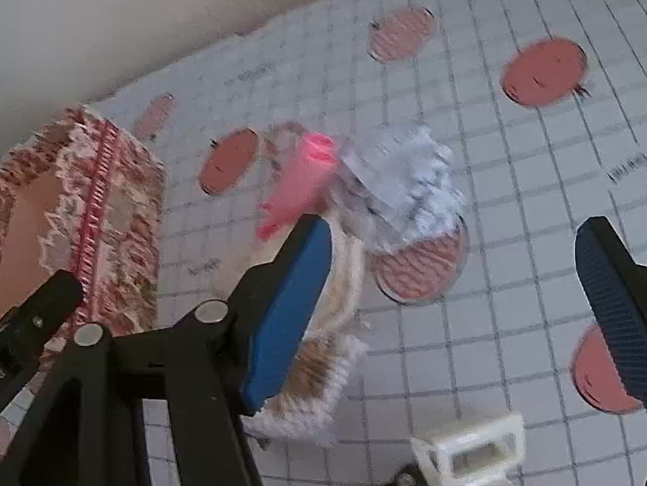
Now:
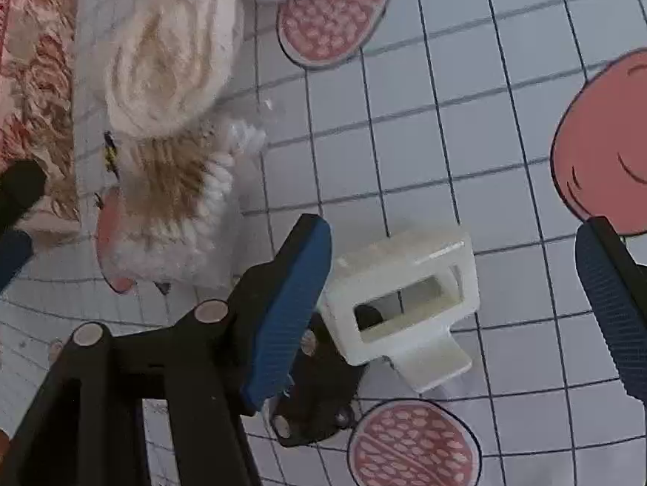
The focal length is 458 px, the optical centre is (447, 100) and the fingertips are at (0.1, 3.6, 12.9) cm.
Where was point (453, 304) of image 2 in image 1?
[507, 458]
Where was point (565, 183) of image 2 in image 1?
[581, 384]
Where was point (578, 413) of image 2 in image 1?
out of view
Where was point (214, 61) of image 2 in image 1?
[349, 297]
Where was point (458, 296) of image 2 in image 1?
[511, 453]
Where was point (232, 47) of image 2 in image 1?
[359, 288]
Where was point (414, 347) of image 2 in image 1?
[481, 483]
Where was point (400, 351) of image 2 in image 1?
[472, 485]
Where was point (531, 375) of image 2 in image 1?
out of view
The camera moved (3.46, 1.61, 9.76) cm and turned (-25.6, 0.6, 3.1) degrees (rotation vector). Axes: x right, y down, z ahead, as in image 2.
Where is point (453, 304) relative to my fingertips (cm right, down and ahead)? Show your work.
In image 1: (507, 458)
Lens distortion: too large to triangulate
Depth by eye ≈ 14.8 cm
Right of the camera ≈ 0.2 cm
Down from the camera ≈ 7.1 cm
From the fingertips = (right, down, depth) - fingertips = (0.2, 7.1, 14.8) - (0.1, 3.6, 12.9) = (0.1, 3.5, 1.9) cm
Between the fingers? no
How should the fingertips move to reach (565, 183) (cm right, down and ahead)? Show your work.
In image 1: (581, 384)
Lens distortion: too large to triangulate
Depth by eye ≈ 16.1 cm
Right of the camera ≈ 4.3 cm
Down from the camera ≈ 3.0 cm
From the fingertips = (right, down, depth) - fingertips = (4.3, 3.0, 16.1) - (0.1, 3.6, 12.9) = (4.2, -0.6, 3.2) cm
Between the fingers? no
